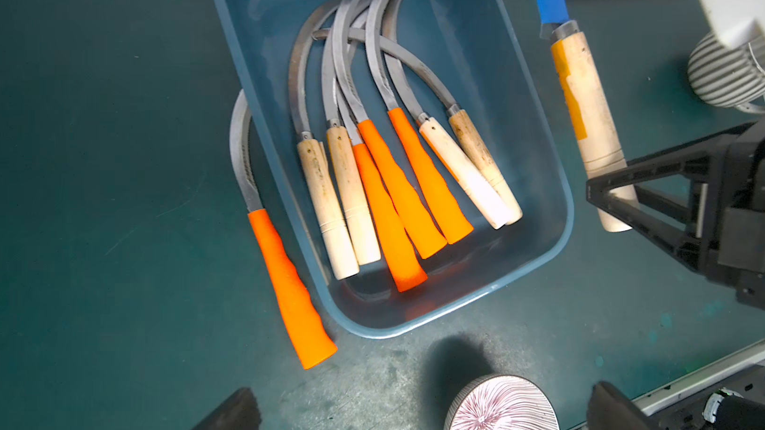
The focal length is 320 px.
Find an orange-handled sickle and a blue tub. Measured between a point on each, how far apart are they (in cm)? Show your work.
Orange-handled sickle: at (314, 346), depth ≈ 28.7 cm
Blue tub: at (455, 23), depth ≈ 35.1 cm
Gap in the image plane ≈ 34.3 cm
Depth gap = 35.1 - 28.7 = 6.4 cm
Distance = √(gap in the image plane² + depth gap²) = √(34.3² + 6.4²) = 34.9 cm
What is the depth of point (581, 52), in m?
0.214
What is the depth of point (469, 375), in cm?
33.7
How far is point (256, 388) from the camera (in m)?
0.289
